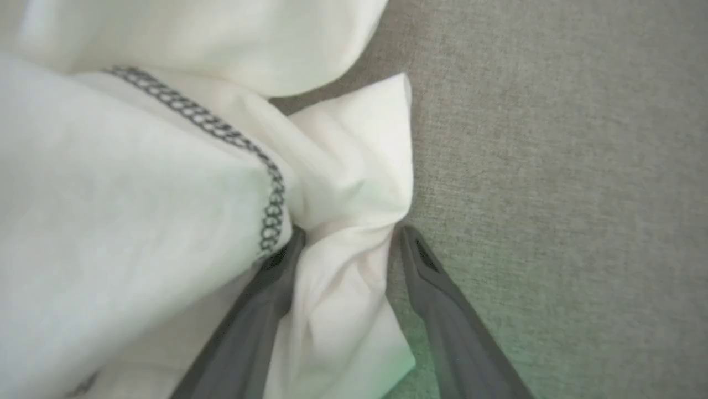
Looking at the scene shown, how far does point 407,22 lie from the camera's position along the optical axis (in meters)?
0.111

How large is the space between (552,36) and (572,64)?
1.4cm

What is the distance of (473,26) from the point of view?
0.358ft

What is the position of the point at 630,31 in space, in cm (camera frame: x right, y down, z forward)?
(11.9, -7.1, 10.9)

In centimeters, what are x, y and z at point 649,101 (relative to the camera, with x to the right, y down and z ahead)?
(11.7, -3.8, 10.0)

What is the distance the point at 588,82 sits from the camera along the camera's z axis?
0.336 feet

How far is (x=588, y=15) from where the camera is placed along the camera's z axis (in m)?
0.110

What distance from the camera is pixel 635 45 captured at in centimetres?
10.6

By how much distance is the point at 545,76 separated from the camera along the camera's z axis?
0.337ft

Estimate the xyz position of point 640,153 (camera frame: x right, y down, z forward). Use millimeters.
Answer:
(106, -17, 96)

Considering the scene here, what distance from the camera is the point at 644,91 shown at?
0.101m

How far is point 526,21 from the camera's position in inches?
4.27

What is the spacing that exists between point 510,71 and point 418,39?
0.038 metres

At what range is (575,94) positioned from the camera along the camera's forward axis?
0.332 feet
